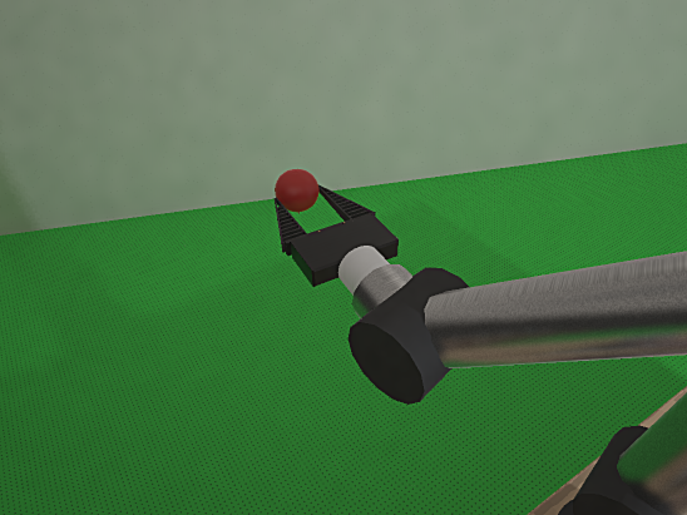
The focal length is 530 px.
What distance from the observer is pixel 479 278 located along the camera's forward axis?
2067 mm

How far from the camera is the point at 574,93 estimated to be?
2.513 metres

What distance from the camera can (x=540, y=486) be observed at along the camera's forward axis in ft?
4.609

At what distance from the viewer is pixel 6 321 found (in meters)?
2.062

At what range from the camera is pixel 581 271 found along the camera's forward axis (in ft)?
1.351

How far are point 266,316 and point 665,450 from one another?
1.633m

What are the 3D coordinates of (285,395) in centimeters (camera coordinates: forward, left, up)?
(169.6, 18.9, -44.7)

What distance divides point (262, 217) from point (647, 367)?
168.5 centimetres

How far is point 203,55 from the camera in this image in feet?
7.120

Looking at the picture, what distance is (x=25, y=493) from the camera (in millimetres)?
1493

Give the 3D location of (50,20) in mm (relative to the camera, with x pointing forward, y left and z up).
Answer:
(2014, 1115, 902)

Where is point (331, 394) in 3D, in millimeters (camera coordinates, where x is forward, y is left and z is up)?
(1687, 38, -441)

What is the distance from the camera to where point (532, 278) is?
0.439 metres

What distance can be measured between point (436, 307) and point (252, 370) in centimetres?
141.0

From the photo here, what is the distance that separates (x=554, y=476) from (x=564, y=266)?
924mm

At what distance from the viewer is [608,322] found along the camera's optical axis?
375 mm
